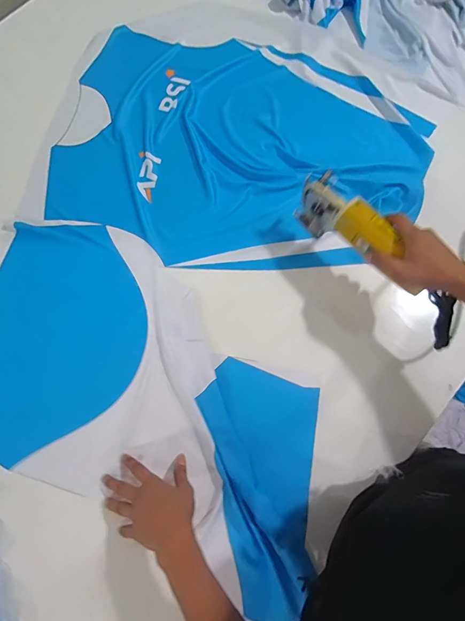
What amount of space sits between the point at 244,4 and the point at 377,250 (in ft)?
2.413

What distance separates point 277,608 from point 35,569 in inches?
14.26

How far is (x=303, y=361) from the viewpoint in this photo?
612 millimetres

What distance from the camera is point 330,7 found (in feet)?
2.631

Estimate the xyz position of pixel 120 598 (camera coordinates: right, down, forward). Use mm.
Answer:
(-168, 432, 531)

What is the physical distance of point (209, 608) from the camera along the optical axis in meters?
0.392

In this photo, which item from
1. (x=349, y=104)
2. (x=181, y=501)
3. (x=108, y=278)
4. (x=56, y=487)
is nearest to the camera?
(x=181, y=501)

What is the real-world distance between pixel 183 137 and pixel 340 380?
22.29 inches

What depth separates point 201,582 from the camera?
0.405 meters

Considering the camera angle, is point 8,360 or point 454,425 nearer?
point 8,360

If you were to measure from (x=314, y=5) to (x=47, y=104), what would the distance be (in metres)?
0.634

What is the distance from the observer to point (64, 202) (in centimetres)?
69.3

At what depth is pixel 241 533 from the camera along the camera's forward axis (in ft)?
1.751

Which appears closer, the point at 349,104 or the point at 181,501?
the point at 181,501

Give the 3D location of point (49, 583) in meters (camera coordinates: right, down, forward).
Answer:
(-0.275, 0.411, 0.532)

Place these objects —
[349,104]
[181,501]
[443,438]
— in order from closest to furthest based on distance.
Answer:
1. [181,501]
2. [349,104]
3. [443,438]

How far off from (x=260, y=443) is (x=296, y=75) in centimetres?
75.7

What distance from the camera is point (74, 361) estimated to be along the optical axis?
0.622 m

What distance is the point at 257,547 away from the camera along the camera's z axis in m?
0.530

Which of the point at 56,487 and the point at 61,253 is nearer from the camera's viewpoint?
the point at 56,487

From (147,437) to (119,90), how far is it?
720 mm

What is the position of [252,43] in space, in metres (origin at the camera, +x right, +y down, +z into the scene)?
(0.044, -0.604, 0.802)

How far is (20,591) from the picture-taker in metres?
0.521
